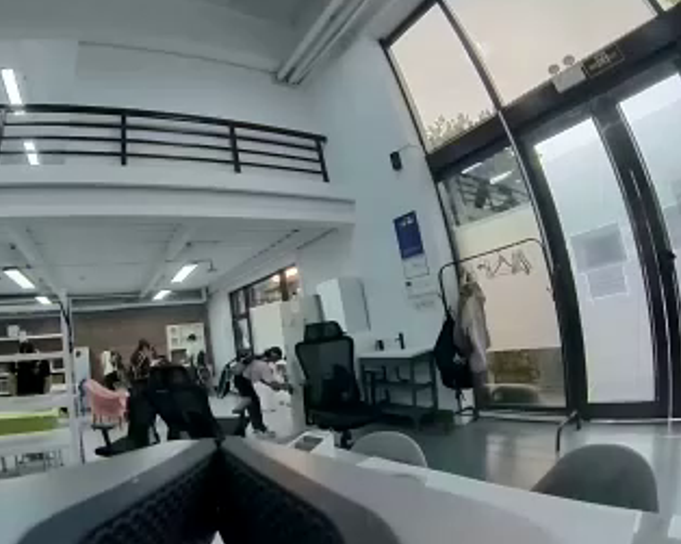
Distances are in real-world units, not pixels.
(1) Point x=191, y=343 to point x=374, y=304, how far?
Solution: ~3.65 m
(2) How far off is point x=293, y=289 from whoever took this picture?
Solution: ~5.39 m
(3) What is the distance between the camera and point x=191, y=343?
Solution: ~5.53 m
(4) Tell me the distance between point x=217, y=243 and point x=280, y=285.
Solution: ~1.51 m
